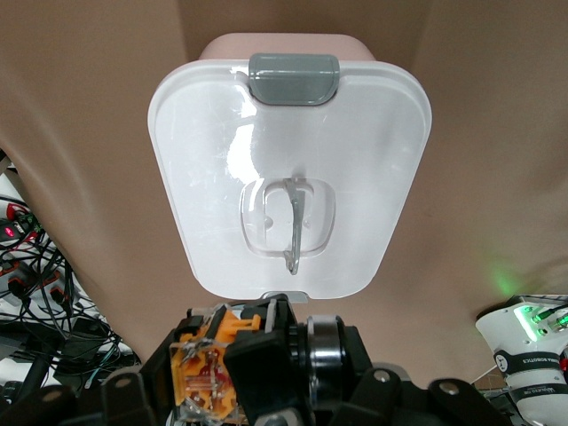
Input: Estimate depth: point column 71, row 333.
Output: Approximately 868 mm
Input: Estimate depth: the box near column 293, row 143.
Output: Approximately 290 mm
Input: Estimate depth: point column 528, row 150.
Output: Approximately 493 mm
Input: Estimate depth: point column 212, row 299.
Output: Approximately 780 mm
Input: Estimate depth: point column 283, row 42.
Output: Approximately 333 mm
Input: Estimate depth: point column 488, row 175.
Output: Approximately 523 mm
